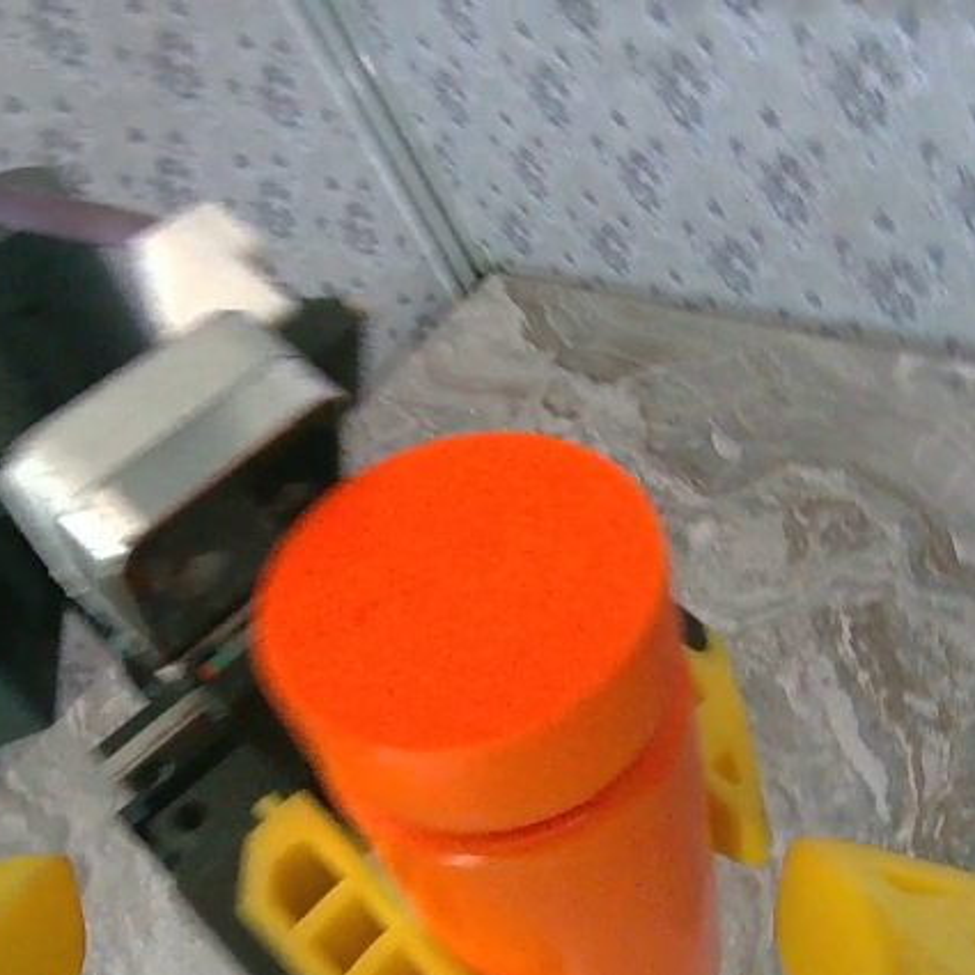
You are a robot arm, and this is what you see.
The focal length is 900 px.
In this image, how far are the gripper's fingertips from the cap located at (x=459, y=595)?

The cap located at (x=459, y=595) is located 3.1cm from the end effector's fingertips.

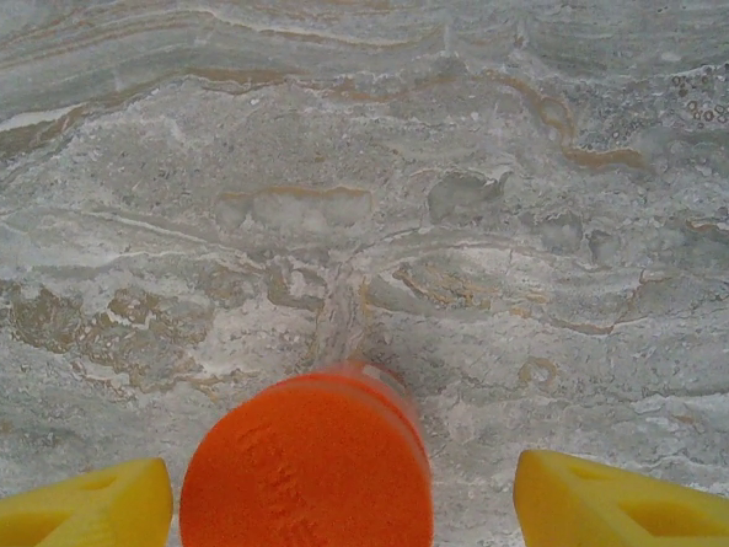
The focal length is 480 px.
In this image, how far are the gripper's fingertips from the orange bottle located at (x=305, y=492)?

The orange bottle located at (x=305, y=492) is located 0.8cm from the end effector's fingertips.

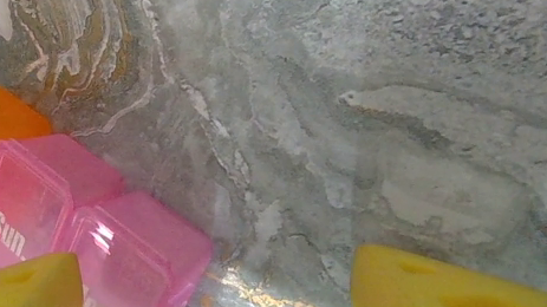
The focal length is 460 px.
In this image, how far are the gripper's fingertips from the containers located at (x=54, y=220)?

The containers located at (x=54, y=220) is located 3.8cm from the end effector's fingertips.

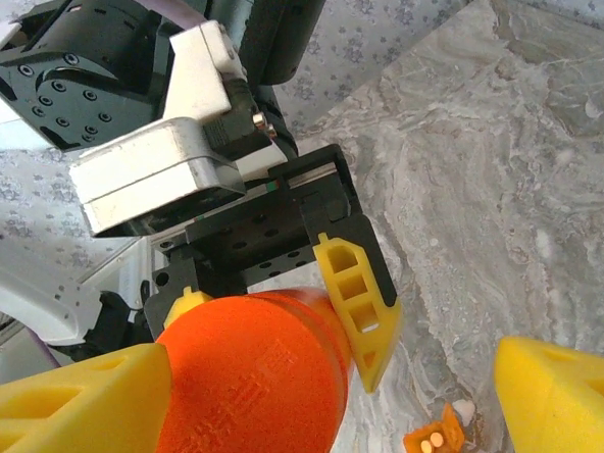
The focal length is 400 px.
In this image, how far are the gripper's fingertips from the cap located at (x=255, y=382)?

The cap located at (x=255, y=382) is located 1.9cm from the end effector's fingertips.

